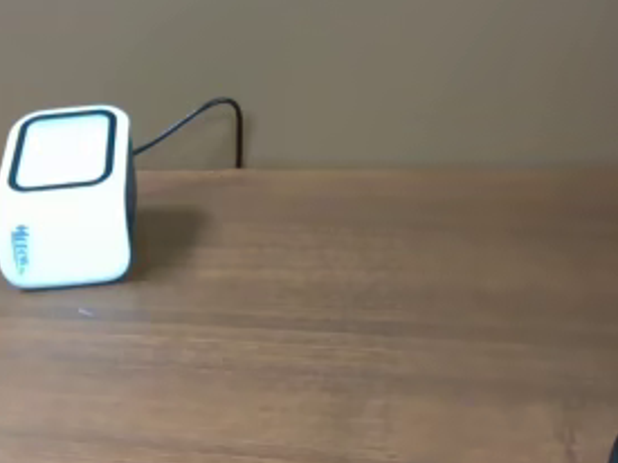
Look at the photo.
Need depth of the surface at [358, 443] from the camera. I need it in cm. Answer: Roughly 35 centimetres
What distance separates the surface at [104, 362] from the camera (cm)? Answer: Roughly 41 centimetres
What's farther from the viewpoint: the surface at [529, 176] or the surface at [513, 273]? Answer: The surface at [529, 176]
Tell me which of the surface at [223, 362] and the surface at [300, 68] sits nearer to the lens. Answer: The surface at [223, 362]
So is the surface at [412, 14] further from the camera than 100 centimetres, would you say? True or false? Answer: False
